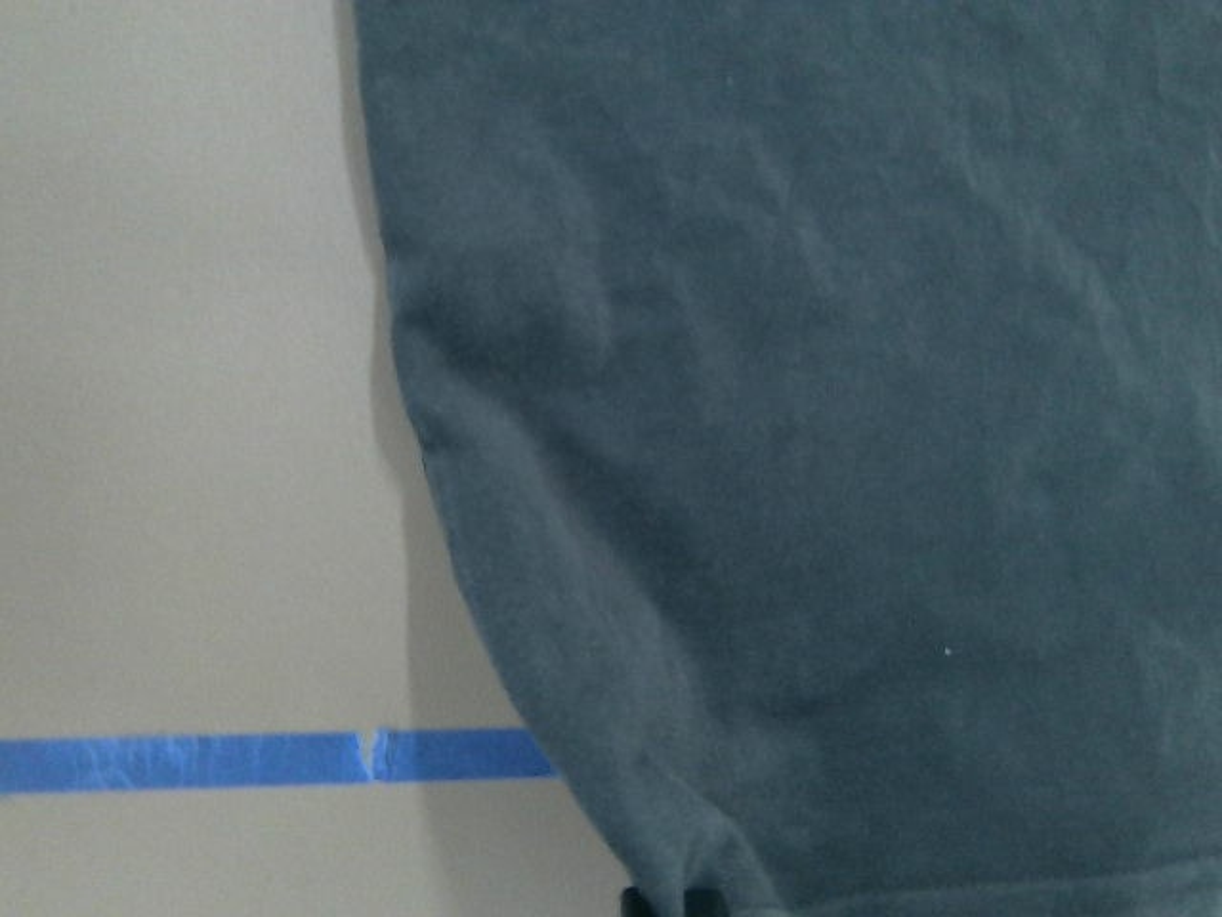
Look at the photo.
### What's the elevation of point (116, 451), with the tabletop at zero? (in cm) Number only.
0.0

